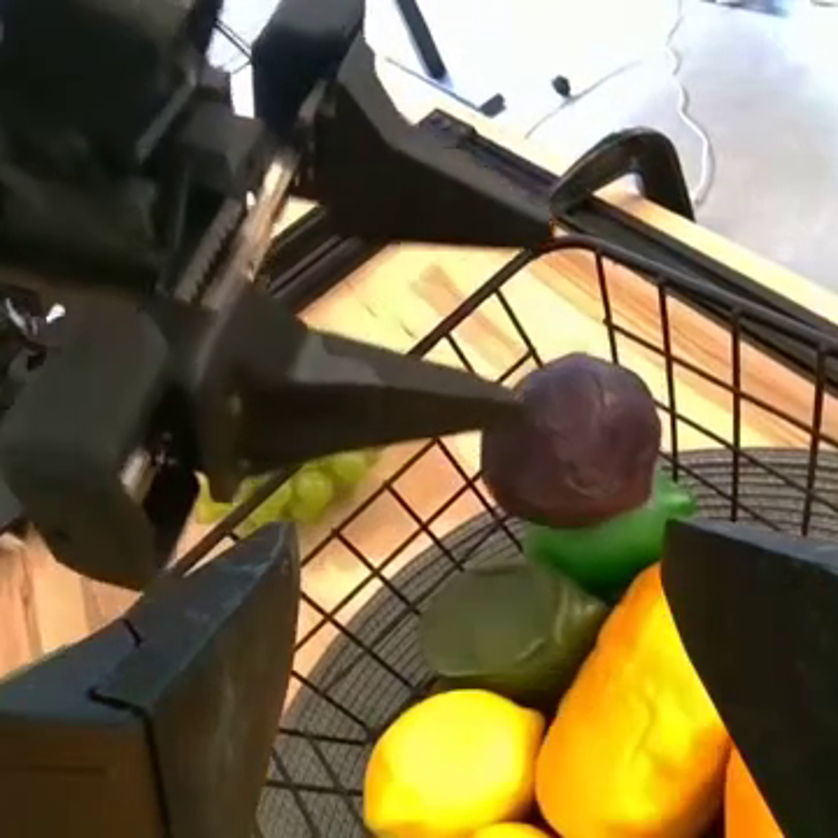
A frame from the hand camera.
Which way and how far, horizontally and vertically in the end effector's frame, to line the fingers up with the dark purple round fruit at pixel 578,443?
42 mm right, 39 mm down

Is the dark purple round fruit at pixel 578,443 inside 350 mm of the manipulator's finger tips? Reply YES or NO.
YES

